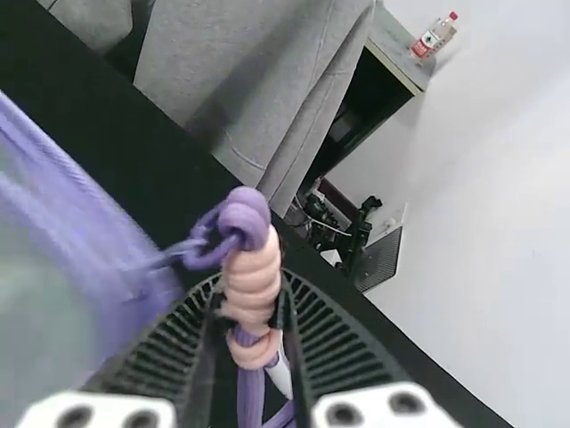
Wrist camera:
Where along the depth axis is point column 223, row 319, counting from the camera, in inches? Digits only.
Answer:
4.5
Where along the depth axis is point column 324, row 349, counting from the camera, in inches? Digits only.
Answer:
3.8
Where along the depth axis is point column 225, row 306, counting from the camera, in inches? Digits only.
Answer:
4.5
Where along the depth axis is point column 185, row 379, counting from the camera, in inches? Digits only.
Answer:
3.5
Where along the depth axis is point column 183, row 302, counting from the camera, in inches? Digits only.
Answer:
4.3
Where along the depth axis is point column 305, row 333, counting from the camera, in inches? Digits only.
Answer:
4.0
